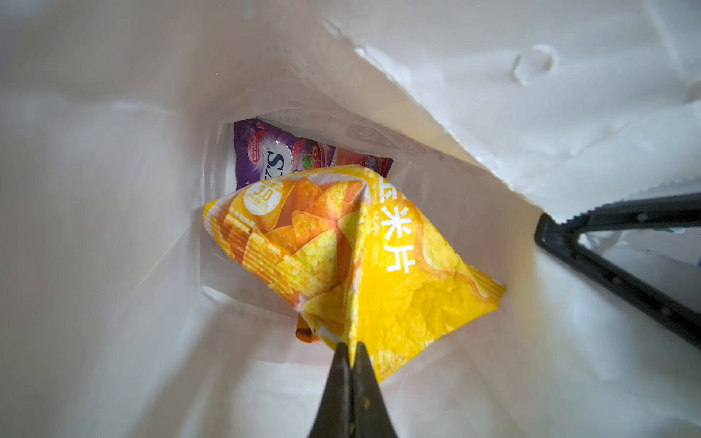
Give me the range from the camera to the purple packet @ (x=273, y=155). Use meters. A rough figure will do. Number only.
0.23

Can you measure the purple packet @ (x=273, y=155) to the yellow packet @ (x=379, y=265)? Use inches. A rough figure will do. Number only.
7

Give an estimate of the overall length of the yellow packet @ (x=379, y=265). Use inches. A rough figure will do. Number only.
5

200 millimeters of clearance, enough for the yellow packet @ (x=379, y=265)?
yes

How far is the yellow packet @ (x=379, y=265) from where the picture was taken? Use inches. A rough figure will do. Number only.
4

